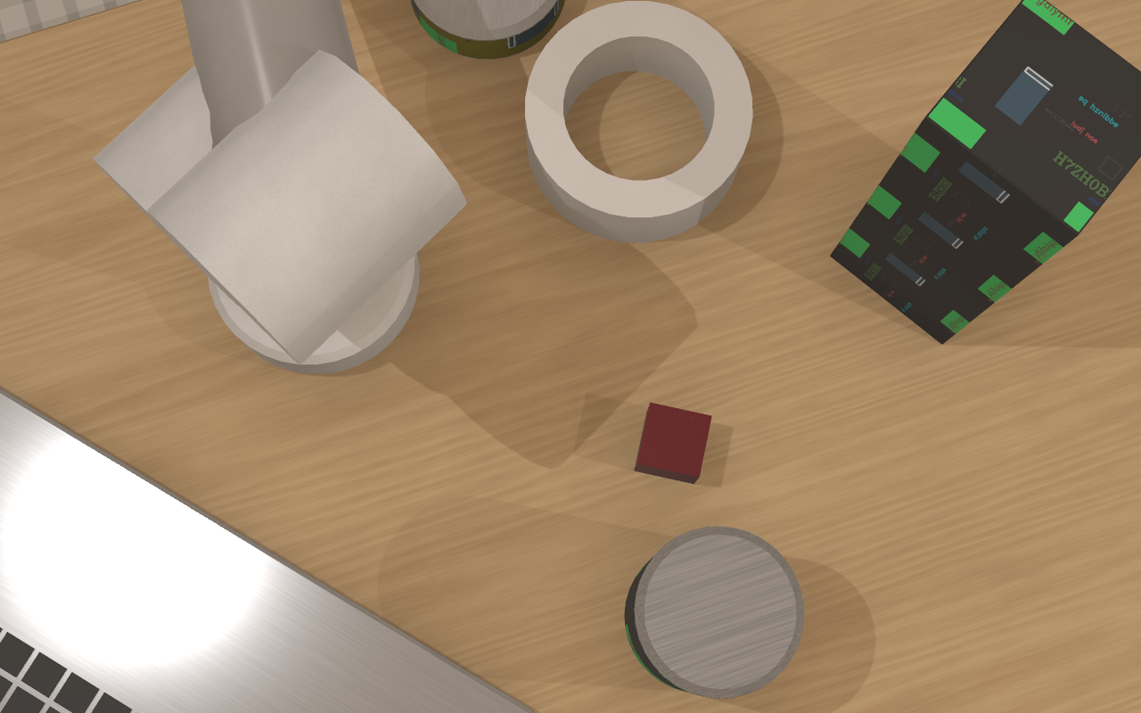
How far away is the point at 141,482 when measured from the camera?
784 millimetres

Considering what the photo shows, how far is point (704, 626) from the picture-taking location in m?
0.68

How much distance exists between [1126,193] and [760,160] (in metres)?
0.19

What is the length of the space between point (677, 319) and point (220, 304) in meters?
0.23

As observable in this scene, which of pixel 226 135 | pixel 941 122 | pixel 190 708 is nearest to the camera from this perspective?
pixel 226 135

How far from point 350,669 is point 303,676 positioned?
23 millimetres

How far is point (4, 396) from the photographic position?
79.1 centimetres

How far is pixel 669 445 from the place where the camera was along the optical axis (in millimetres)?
770

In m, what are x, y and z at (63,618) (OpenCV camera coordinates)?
(-0.249, 0.129, 0.771)

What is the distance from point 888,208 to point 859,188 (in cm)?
12.0

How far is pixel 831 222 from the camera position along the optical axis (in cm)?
82.4

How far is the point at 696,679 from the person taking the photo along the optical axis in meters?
0.67

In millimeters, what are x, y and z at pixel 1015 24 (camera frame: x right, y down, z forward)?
(175, -130, 615)

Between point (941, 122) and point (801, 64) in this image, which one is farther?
point (801, 64)

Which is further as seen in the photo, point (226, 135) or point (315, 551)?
point (315, 551)

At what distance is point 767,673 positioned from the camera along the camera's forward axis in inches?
26.48

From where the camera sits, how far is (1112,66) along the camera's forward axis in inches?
24.11
